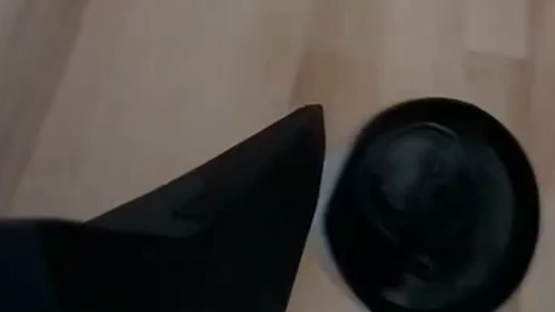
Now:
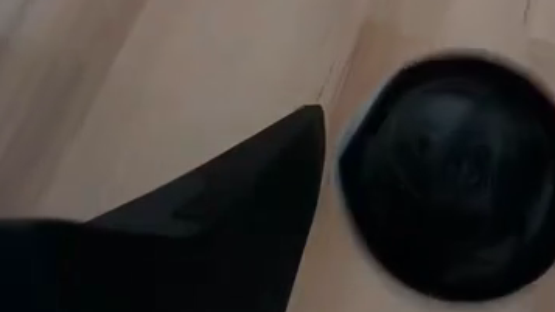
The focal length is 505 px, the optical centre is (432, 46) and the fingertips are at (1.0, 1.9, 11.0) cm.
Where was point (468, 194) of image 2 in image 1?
[437, 230]
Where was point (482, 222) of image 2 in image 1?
[451, 252]
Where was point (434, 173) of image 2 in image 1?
[410, 214]
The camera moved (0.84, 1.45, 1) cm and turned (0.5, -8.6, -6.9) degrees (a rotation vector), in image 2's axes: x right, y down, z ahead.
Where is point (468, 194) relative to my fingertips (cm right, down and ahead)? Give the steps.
Match in image 1: (437, 230)
Lens distortion: small
Corrected for the turn = (437, 230) rotated by (-0.5, 8.6, 6.9) degrees = (491, 241)
Disparity in y = 241 - 194 = 47 px
Pixels from centre = 241 - 46 = 195 px
Depth = (focal length * move down - pixels from centre * move ahead) / disparity = (505 * 1.45 - 195 * 1) / 47 = (732.25 - 195) / 47 = 537.25 / 47 = 11.4 cm
Right of the camera = (x - centre x) * depth / focal length = (468 - 432) * 11.4 / 505 = 0.8 cm
Down from the camera = (y - centre y) * depth / focal length = (194 - 46) * 11.4 / 505 = 3.3 cm
From the fingertips = (right, down, depth) - fingertips = (0.8, 3.3, 11.4) - (1.0, 1.9, 11.0) = (-0.2, 1.4, 0.4) cm
Between the fingers? maybe
